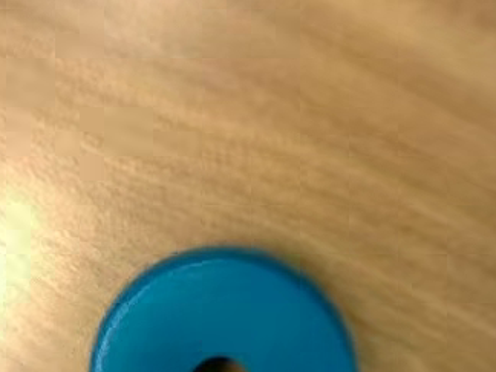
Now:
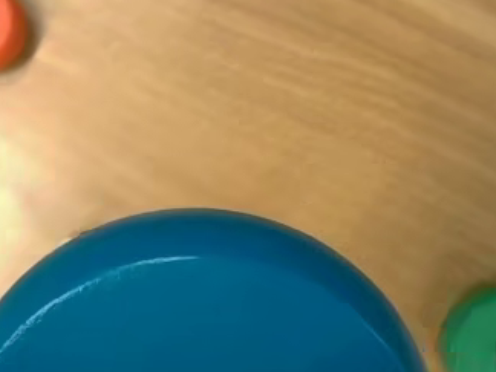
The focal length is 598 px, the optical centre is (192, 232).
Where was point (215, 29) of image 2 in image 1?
[36, 78]
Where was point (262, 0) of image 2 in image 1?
[119, 30]
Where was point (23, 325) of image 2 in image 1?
moved
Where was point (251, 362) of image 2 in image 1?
moved
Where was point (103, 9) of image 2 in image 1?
out of view
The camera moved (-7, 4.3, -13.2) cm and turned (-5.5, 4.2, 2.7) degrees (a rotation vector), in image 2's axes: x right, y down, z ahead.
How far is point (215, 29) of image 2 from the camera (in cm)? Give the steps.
In image 1: (36, 78)
Lens distortion: small
Corrected for the turn = (36, 78) rotated by (5.5, -4.2, -2.7) degrees = (-26, 20)
Disparity in x = -26 - 215 = -241 px
Pixels from centre = -26 - 192 = -218 px
Depth = (focal length * move right - pixels from centre * move ahead) / disparity = (598 * (-7) - (-218) * (-13.2)) / (-241) = (-4186 - 2877.6) / (-241) = -7063.6 / (-241) = 29.3 cm
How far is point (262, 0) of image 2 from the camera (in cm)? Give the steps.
In image 1: (119, 30)
Lens distortion: small
Corrected for the turn = (119, 30) rotated by (5.5, -4.2, -2.7) degrees = (59, -34)
Disparity in x = 59 - 262 = -203 px
Pixels from centre = 59 - 192 = -133 px
Depth = (focal length * move right - pixels from centre * move ahead) / disparity = (598 * (-7) - (-133) * (-13.2)) / (-203) = (-4186 - 1755.6) / (-203) = -5941.6 / (-203) = 29.3 cm
